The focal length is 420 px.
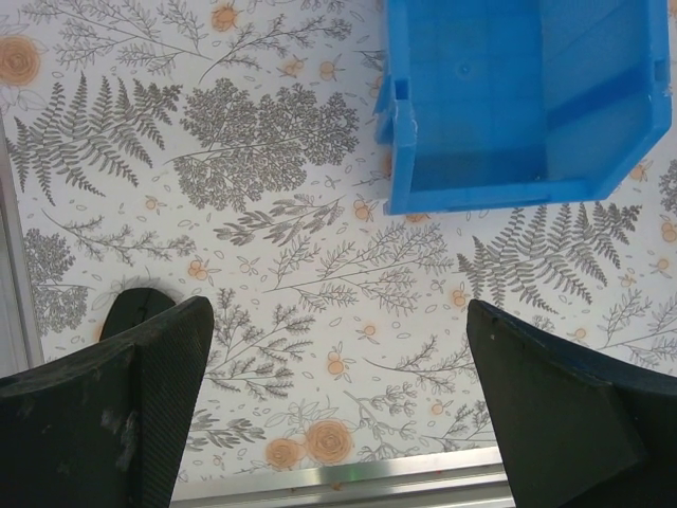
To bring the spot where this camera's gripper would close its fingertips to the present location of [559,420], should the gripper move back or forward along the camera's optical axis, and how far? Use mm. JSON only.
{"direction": "back", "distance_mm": 59}

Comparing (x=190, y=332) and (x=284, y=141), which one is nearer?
(x=190, y=332)

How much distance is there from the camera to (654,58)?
0.226 metres

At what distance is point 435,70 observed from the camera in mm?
334

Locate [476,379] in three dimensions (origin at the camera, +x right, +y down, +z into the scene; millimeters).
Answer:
(121, 106, 351)

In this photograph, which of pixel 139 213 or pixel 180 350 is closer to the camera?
pixel 180 350

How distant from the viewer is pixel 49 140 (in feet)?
1.122

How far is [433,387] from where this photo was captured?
13.84 inches

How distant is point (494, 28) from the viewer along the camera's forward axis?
1.089 feet

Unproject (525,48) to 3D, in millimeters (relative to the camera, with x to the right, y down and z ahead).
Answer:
(155, -167, 332)

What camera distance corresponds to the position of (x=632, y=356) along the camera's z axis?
0.348 m

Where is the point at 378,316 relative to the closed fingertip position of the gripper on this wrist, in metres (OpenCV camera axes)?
(0.036, 0.033, 0.199)

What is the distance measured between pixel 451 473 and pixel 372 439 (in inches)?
2.95

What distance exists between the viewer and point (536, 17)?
331 millimetres

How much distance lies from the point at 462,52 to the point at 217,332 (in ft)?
1.009

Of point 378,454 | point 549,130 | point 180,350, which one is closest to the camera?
point 180,350

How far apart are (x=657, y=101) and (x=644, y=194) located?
142 mm

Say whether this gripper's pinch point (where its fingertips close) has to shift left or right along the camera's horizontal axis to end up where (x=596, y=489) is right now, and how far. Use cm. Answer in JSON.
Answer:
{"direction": "right", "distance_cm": 4.9}

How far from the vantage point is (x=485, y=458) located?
0.355m

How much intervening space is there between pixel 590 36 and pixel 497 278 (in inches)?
7.24

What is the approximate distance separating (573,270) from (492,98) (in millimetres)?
158

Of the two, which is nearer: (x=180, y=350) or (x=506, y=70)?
(x=180, y=350)

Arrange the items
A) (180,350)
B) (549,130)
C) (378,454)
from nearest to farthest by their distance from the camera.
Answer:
1. (180,350)
2. (549,130)
3. (378,454)

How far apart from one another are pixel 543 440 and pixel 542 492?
12 mm

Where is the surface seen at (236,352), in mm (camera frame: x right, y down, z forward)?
(-83, 83, 352)

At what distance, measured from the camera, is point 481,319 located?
0.136m

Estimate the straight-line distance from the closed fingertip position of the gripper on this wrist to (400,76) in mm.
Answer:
146
